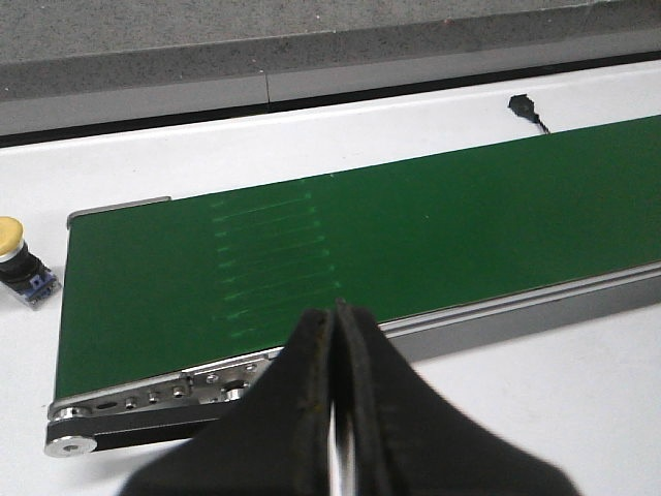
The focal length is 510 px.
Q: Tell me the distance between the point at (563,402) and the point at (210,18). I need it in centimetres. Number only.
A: 49.0
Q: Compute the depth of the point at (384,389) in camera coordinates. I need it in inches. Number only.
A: 2.9
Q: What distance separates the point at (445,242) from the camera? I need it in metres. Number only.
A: 0.389
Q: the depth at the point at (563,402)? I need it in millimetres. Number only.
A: 383
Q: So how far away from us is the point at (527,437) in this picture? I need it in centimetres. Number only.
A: 36.8
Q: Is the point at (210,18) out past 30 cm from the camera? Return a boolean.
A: True
